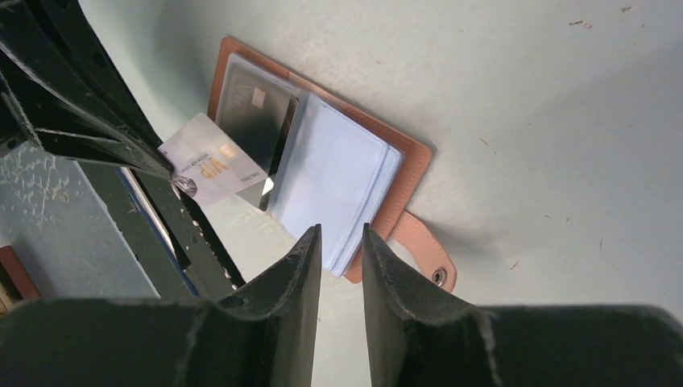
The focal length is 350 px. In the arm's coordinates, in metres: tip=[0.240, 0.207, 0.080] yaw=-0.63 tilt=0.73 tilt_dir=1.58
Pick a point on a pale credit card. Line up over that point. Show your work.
Pale credit card: pixel (217, 171)
Going straight down, the gripper lands at: (385, 197)
Offset right in the picture: about -0.110 m
Offset up in the picture: about 0.004 m
Picture right, in the arm's axes = (cos(yaw), sin(yaw)) = (cos(-0.63), sin(-0.63)) = (0.808, -0.589)
Picture up, in the arm's axes = (-sin(yaw), cos(yaw)) = (0.589, 0.808)
Move = offset right * picture right + offset up * picture up = -0.110 * (0.808, -0.589) + 0.004 * (0.589, 0.808) = (-0.087, 0.068) m
New position = tip + move = (0.240, 0.207) + (-0.087, 0.068) = (0.153, 0.275) m
Length of the move = sqrt((-0.087)^2 + 0.068^2) = 0.110 m
Lined up before moving (within 0.02 m)? 0.110 >= 0.02, so no
